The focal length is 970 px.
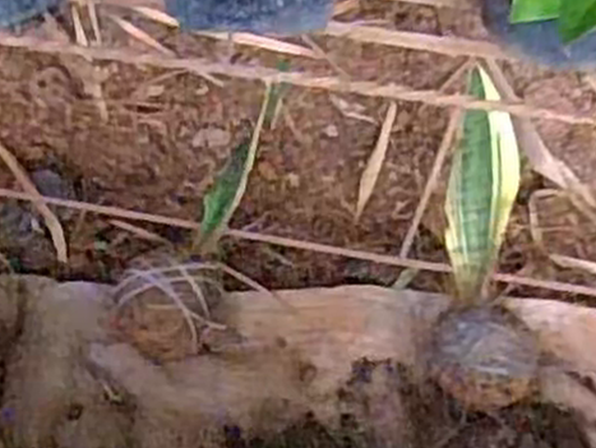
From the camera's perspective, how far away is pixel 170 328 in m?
0.829

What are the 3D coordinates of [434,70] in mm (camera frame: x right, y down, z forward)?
(157, -178, 1146)

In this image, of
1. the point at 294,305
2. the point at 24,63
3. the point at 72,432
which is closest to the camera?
the point at 72,432

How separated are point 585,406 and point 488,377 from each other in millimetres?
112

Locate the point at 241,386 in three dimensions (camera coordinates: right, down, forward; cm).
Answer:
(-5.1, 14.5, 86.2)

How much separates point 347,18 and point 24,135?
42.5 centimetres

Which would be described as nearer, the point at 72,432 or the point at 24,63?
the point at 72,432

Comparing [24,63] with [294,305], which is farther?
[24,63]

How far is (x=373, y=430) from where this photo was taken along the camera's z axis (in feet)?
2.806

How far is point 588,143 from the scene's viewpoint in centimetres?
109.9

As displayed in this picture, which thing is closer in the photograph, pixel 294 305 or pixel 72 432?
pixel 72 432

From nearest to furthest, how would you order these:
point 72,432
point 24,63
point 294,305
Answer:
point 72,432 → point 294,305 → point 24,63

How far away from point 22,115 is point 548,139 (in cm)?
58.3

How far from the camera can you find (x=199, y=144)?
1.046 meters

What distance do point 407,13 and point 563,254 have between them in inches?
15.02

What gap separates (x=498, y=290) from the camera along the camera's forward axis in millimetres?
875

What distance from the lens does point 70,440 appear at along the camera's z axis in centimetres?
81.7

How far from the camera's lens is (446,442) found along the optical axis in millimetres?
841

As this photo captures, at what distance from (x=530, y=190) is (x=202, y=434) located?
1.467ft

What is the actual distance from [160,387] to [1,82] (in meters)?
0.437

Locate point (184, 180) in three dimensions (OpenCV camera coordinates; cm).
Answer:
(-12.1, -4.6, 102.1)

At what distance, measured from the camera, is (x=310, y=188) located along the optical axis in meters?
1.036

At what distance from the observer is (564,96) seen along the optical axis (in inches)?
45.31
